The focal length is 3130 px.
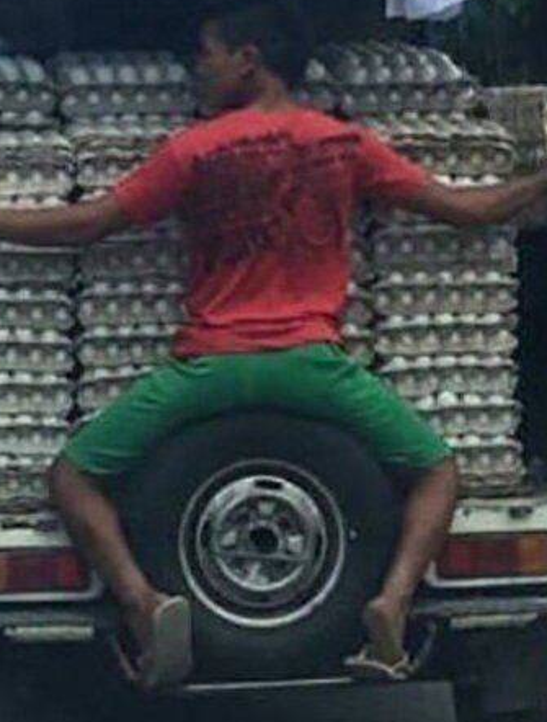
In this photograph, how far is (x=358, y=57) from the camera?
9.22 meters

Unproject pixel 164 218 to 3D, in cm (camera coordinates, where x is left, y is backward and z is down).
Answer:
(30, -859, -39)

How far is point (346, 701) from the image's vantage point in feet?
34.4

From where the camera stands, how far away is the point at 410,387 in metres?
8.93

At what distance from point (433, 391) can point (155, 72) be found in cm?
122

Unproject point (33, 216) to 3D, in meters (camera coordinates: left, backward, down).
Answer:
(0.65, -8.52, -0.39)

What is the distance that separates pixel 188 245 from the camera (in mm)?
8722

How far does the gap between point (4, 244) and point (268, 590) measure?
3.93 feet

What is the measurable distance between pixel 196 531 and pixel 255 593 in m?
0.23

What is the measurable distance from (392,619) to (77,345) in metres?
1.20

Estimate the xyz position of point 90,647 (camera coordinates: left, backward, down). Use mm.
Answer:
(510, -8730, 798)

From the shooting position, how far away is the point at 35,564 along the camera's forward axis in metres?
8.60

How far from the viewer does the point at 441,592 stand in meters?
8.74

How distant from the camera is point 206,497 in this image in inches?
335

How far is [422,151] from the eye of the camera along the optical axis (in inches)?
349

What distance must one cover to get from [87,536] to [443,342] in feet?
3.96

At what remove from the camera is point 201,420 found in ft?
28.0

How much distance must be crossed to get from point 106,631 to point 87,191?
122 cm
